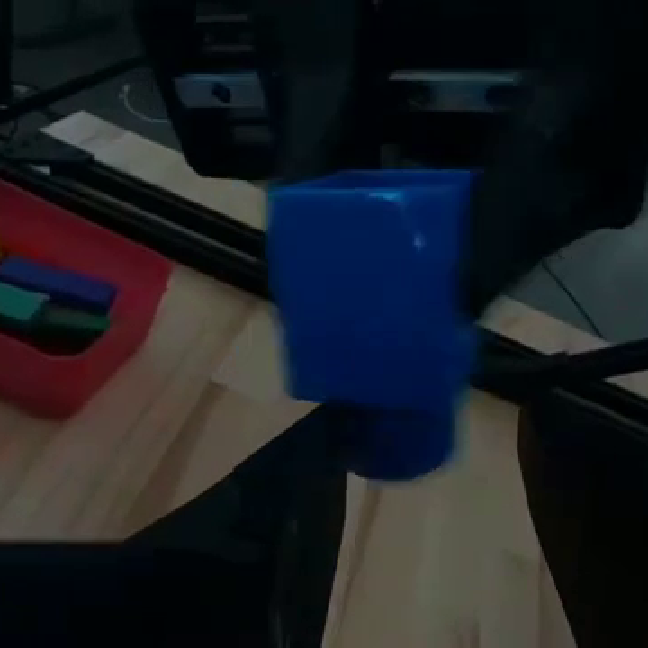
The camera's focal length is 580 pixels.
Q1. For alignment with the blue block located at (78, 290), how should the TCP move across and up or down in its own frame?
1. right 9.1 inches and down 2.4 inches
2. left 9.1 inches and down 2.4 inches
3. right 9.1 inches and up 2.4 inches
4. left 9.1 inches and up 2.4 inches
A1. 2

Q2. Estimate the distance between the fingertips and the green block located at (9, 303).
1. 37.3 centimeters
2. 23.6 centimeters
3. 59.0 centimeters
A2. 1

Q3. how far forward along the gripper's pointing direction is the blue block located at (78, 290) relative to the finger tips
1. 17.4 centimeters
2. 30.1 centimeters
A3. 2

